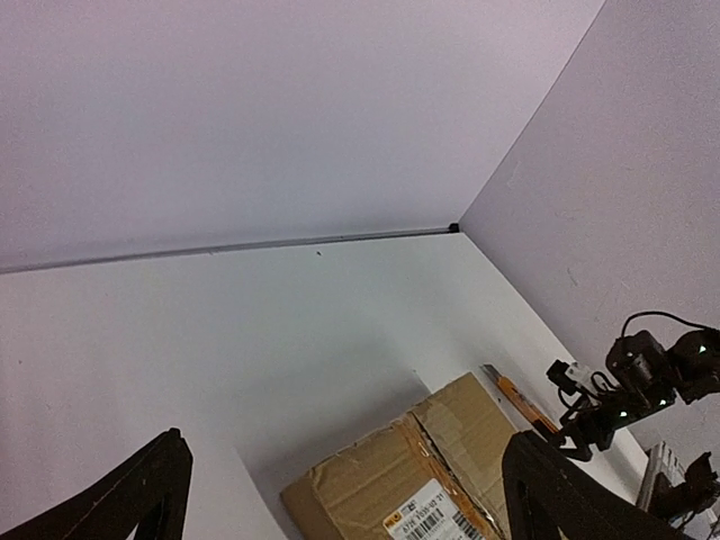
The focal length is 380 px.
Depth check: which is nearer the camera, pixel (82, 332) or pixel (350, 518)? -> pixel (350, 518)
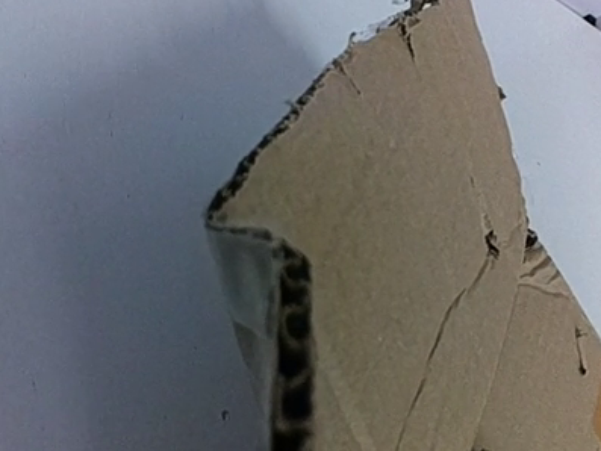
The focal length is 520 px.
Depth check: which is nearer the camera, pixel (147, 336) or pixel (538, 143)? -> pixel (147, 336)
